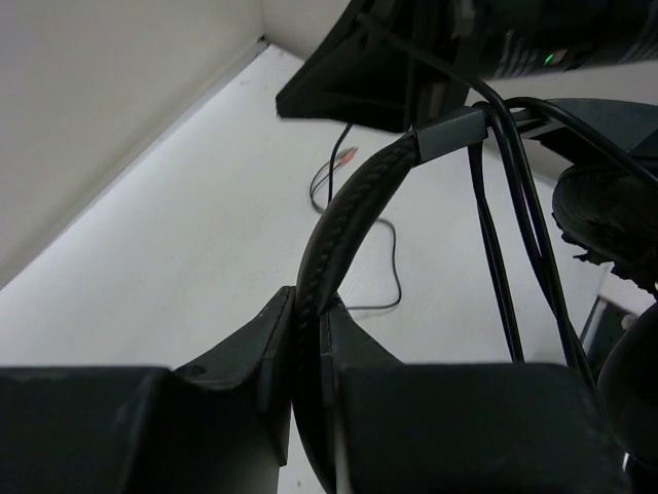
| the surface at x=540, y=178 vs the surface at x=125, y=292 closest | The surface at x=125, y=292 |
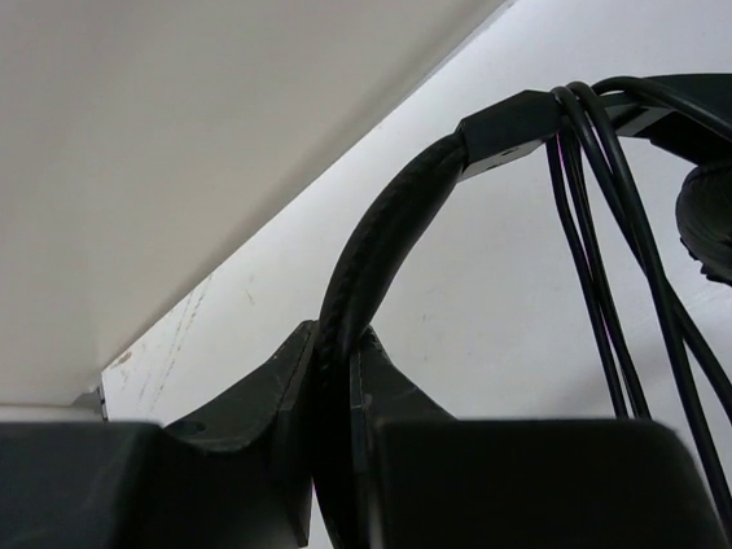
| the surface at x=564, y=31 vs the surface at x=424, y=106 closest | The surface at x=564, y=31 |
